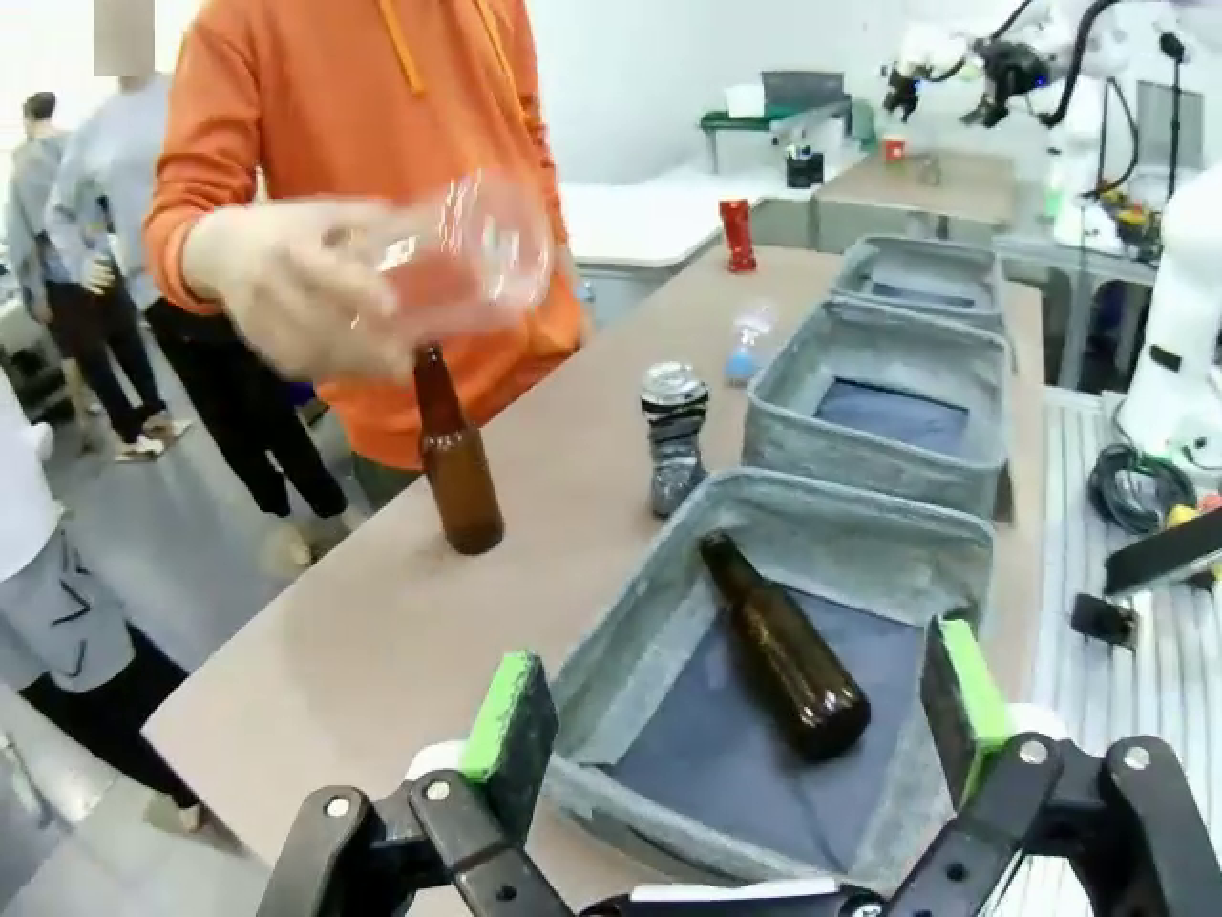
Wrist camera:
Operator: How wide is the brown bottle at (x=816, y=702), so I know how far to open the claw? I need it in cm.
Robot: about 5.0 centimetres
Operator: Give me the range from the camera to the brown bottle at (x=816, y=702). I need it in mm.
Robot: about 380 millimetres
